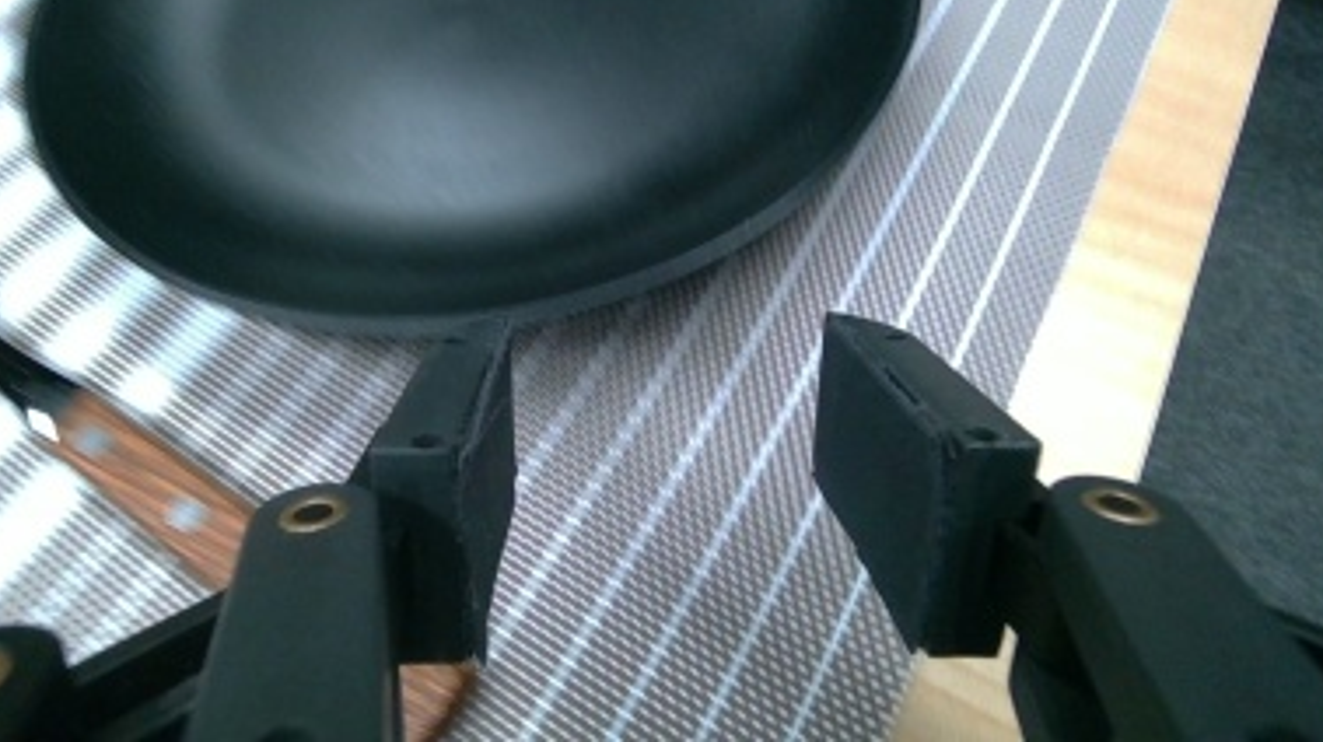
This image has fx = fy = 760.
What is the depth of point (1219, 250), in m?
0.91
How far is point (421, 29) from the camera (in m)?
0.21
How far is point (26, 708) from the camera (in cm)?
5.1
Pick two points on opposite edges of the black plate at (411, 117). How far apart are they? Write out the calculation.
True span ≈ 18.6 cm
Opposite edges: (29, 117), (869, 117)
Span in pixels = 869 - 29 = 840 px
